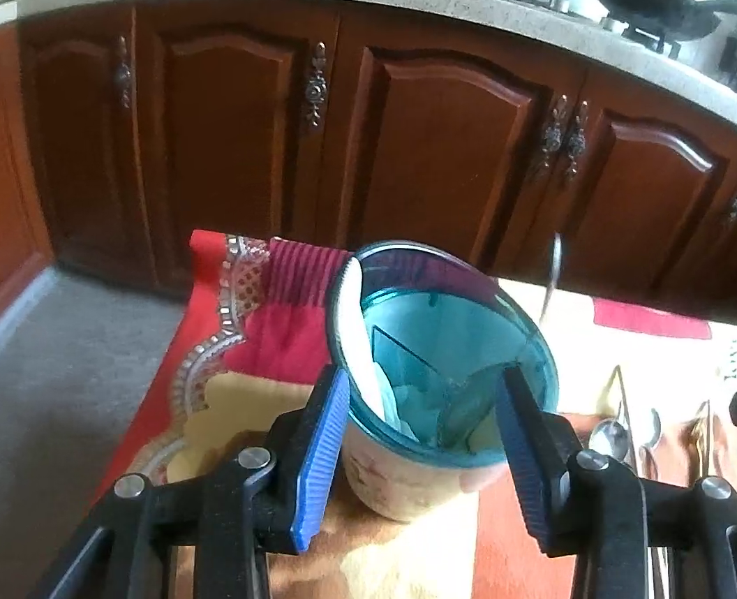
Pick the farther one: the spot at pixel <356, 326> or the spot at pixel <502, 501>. the spot at pixel <502, 501>
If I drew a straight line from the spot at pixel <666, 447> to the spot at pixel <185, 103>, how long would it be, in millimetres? 882 millimeters
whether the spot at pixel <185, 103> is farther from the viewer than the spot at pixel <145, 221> no
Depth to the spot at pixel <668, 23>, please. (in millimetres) 578 millimeters
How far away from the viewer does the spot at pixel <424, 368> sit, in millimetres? 244 millimeters
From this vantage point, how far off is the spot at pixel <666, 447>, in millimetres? 305 millimeters
